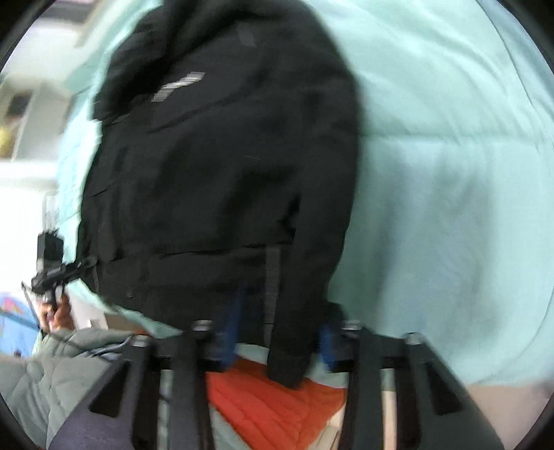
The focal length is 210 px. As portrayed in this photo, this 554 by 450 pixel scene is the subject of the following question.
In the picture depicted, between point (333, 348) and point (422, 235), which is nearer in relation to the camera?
point (333, 348)

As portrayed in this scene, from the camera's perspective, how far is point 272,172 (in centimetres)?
12.6

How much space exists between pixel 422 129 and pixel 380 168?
0.046 meters

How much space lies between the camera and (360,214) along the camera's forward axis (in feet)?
0.400

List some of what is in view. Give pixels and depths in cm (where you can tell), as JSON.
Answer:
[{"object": "jacket", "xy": [222, 166], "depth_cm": 13.9}, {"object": "orange quilted cloth", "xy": [274, 405]}, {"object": "sleeve cuff", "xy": [287, 367]}]

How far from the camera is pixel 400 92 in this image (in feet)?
0.355

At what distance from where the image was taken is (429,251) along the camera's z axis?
101 millimetres

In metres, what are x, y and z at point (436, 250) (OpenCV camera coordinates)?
(0.095, 0.011, 0.099)

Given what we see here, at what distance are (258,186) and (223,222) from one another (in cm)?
3.3

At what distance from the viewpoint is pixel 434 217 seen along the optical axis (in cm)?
9.9

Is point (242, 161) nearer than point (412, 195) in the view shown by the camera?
No

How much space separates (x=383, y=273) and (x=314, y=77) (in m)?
0.137

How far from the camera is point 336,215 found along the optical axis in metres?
0.105

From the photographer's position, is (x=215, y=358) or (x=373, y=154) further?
(x=373, y=154)

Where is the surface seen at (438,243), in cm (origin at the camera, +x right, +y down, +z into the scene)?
(9.6, 0.7, 9.8)

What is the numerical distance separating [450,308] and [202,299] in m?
0.169

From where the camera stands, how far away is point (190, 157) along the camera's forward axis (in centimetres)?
14.8

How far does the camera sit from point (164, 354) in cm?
6.2
